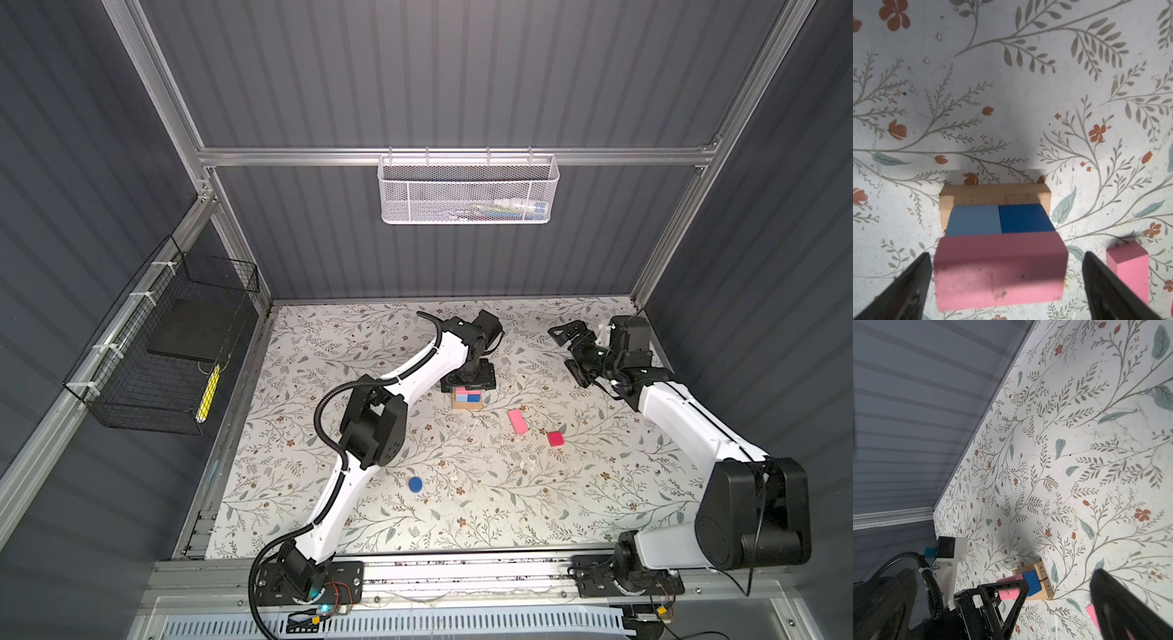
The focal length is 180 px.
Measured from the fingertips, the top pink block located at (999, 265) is 1.6 cm away.
